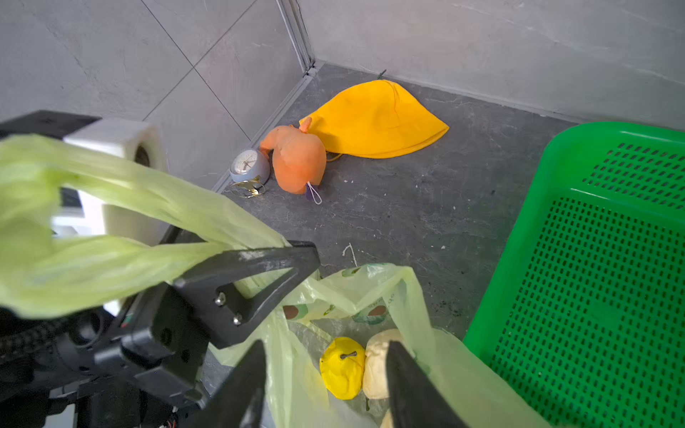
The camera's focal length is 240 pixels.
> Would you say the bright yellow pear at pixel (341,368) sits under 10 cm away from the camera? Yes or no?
no
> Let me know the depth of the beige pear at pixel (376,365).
around 27.5 cm
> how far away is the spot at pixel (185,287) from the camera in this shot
around 12.7 cm
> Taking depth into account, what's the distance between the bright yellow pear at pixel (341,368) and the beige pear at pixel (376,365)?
around 4.1 cm
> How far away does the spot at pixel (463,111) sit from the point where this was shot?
around 47.6 cm
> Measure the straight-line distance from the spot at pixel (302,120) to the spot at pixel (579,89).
around 50.5 cm
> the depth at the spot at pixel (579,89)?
around 38.4 cm
